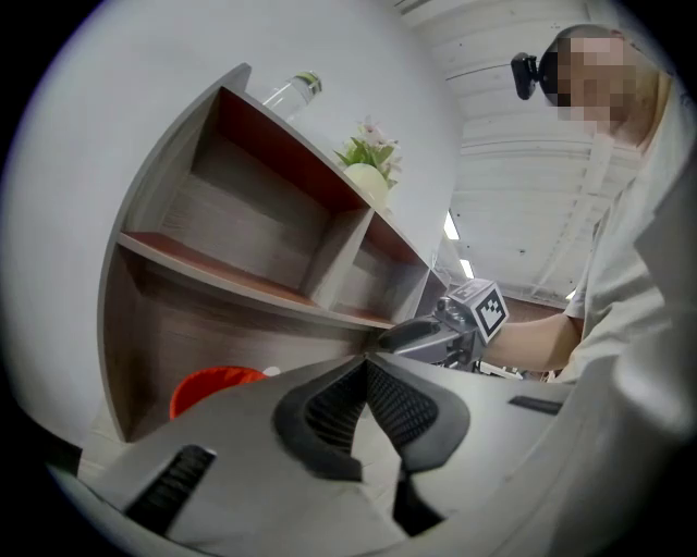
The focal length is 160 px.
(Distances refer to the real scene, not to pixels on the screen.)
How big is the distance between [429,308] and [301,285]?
1.910 ft

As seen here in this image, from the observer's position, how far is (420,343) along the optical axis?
0.651ft

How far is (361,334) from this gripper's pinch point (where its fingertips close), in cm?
45.7

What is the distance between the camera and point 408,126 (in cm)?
50.4

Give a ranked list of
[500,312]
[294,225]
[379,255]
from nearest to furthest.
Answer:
[500,312] → [294,225] → [379,255]

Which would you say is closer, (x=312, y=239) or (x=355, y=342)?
(x=312, y=239)

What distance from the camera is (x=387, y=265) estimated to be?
56.3 centimetres

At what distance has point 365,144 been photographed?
0.926 feet

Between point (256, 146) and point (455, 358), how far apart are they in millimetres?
459

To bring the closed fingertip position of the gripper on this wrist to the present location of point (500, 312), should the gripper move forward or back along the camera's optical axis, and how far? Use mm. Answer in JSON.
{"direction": "forward", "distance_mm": 80}

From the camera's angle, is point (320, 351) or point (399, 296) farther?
point (399, 296)

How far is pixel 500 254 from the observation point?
2.669 metres

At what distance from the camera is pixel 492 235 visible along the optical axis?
7.604 ft

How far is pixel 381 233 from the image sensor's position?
0.392 metres

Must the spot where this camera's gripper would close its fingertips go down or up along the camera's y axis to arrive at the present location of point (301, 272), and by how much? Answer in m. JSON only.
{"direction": "up", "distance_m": 0.060}

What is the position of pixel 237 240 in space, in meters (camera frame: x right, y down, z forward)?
(-0.217, -0.064, 0.265)

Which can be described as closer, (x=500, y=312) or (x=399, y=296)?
(x=500, y=312)

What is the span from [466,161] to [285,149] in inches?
82.42

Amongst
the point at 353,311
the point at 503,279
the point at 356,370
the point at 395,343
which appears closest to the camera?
the point at 356,370

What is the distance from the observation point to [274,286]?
0.280m

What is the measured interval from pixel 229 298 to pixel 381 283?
1.457 ft

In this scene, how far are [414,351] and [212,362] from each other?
38.5 cm

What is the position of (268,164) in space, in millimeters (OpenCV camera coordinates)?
(-164, -211, 257)

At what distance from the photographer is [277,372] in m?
0.360

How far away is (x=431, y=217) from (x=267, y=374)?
872mm

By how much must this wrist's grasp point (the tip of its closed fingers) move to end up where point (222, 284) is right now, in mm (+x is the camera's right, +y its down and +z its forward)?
(-164, -42, 53)

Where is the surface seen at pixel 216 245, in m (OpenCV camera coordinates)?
(-0.247, -0.054, 0.240)
